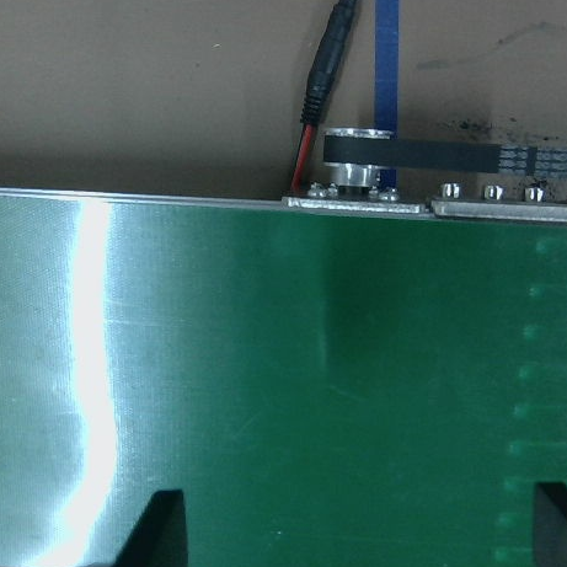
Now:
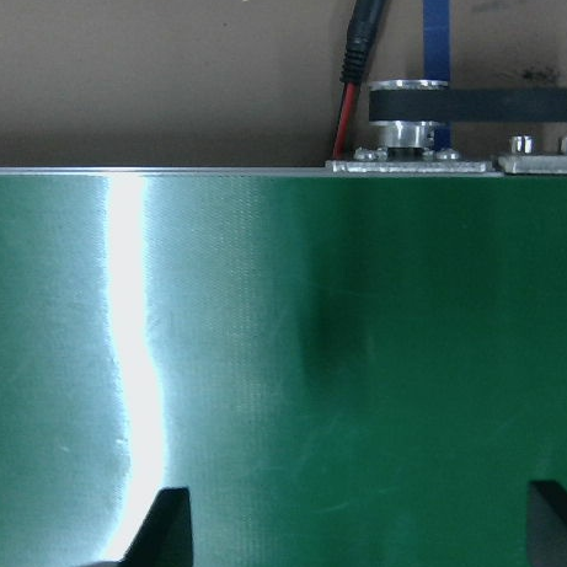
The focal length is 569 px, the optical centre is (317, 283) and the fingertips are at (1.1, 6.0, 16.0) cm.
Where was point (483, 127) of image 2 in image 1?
[424, 171]
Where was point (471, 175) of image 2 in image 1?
[406, 215]
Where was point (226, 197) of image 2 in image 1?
[190, 224]
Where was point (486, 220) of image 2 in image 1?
[417, 255]
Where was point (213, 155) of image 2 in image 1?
[180, 182]
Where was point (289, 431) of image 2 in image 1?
[244, 434]
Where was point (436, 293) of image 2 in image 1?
[374, 316]
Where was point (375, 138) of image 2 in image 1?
[328, 176]
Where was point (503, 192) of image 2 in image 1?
[434, 231]
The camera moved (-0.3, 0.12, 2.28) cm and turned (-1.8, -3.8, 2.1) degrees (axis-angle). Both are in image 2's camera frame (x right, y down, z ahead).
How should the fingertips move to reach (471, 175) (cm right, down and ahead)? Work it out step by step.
Match in image 1: (406, 215)
Lens distortion: small
Corrected for the turn = (406, 215) rotated by (1.8, 3.8, -2.1) degrees = (443, 192)
Shift in x = 443 - 471 = -28 px
Pixels from centre = 443 - 317 = 126 px
Depth = (focal length * move right - pixels from centre * move ahead) / shift = (569 * (-0.3) - 126 * 2.28) / (-28) = (-170.7 - 287.28) / (-28) = -457.98 / (-28) = 16.4 cm
Right of the camera = (x - centre x) * depth / focal length = (471 - 317) * 16.4 / 569 = 4.4 cm
Down from the camera = (y - centre y) * depth / focal length = (175 - 283) * 16.4 / 569 = -3.1 cm
Offset = (right, down, depth) - fingertips = (4.4, -3.1, 16.4) - (1.1, 6.0, 16.0) = (3.3, -9.1, 0.4) cm
Between the fingers? no
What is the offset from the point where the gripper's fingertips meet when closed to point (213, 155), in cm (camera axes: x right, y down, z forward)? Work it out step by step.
Match in image 1: (180, 182)
Lens distortion: small
Corrected for the turn = (180, 182) rotated by (1.8, 3.8, -2.1) degrees = (215, 169)
Shift in y = 169 - 155 = 14 px
Pixels from centre = 169 - 283 = -114 px
Depth = (focal length * move down - pixels from centre * move ahead) / shift = (569 * 0.12 - (-114) * 2.28) / 14 = (68.28 - (-259.92)) / 14 = 328.2 / 14 = 23.4 cm
Right of the camera = (x - centre x) * depth / focal length = (213 - 317) * 23.4 / 569 = -4.3 cm
Down from the camera = (y - centre y) * depth / focal length = (155 - 283) * 23.4 / 569 = -5.3 cm
Offset = (right, down, depth) - fingertips = (-4.3, -5.3, 23.4) - (1.1, 6.0, 16.0) = (-5.4, -11.3, 7.4) cm
Between the fingers? no
